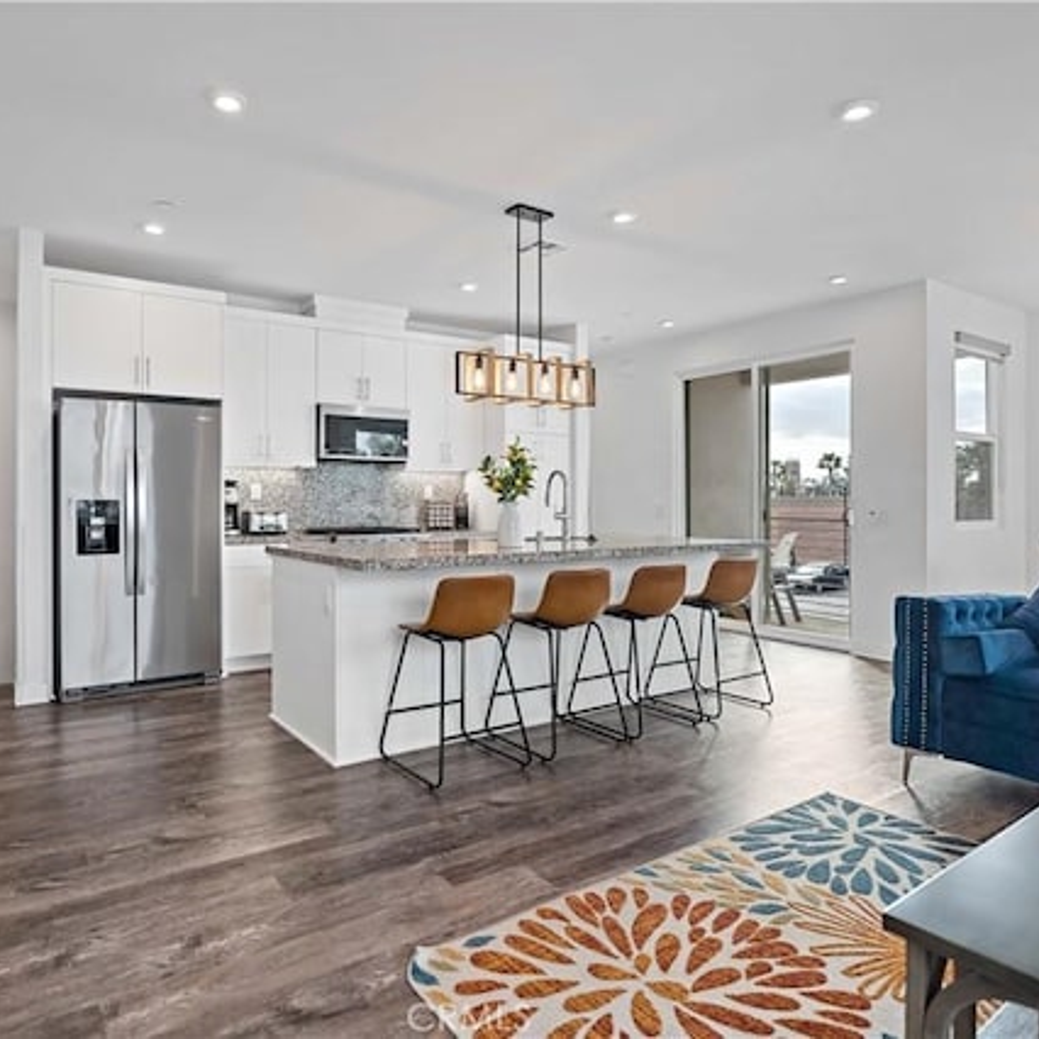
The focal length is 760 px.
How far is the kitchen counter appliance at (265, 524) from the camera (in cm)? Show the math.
Endpoints: (243, 522), (289, 523)
Actual size ≈ 34.8 cm
Size in the image = √((289 − 243)² + (523 − 522)²) = 46 px
Distance from the camera = focal length × actual size ÷ size in the image = 760 × 34.8 ÷ 46 = 575.0 cm
